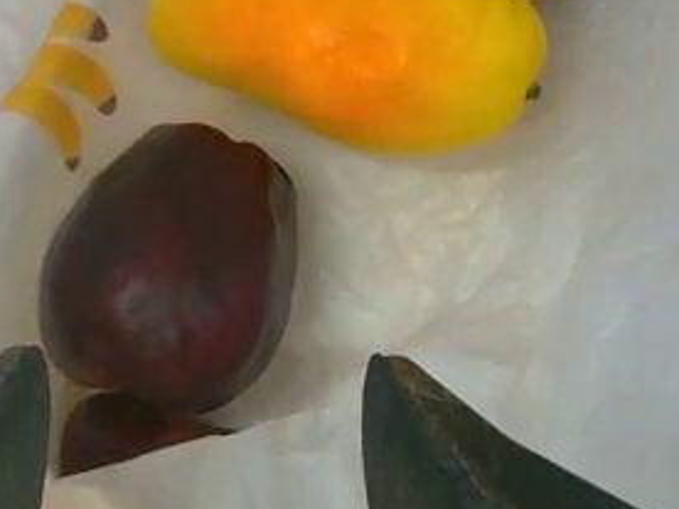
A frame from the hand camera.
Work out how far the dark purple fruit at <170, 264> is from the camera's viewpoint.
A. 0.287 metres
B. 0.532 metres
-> A
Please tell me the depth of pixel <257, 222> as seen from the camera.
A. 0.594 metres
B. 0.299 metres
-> B
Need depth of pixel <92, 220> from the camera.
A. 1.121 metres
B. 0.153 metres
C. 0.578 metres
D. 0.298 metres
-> D
